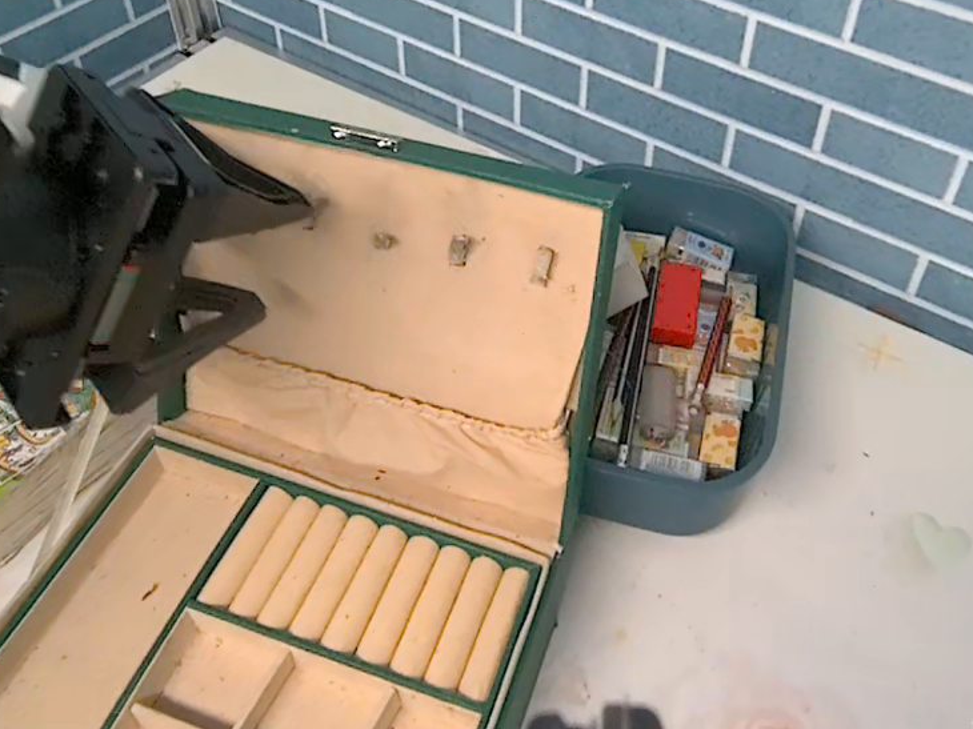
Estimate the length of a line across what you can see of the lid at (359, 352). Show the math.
Real size ≈ 17.9 cm
Edge pixels: (331, 485), (406, 140)
Size in the image = √((406 − 331)² + (485 − 140)²) = 353 px
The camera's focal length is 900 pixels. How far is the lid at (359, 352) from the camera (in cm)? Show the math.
Distance = focal length × real size ÷ size in the image = 900 × 17.9 ÷ 353 = 45.6 cm
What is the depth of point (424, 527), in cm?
45.2
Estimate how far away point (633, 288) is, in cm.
60.5
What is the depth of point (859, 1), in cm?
56.5
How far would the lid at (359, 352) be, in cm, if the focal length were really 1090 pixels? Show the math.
Distance = focal length × real size ÷ size in the image = 1090 × 17.9 ÷ 353 = 55.3 cm
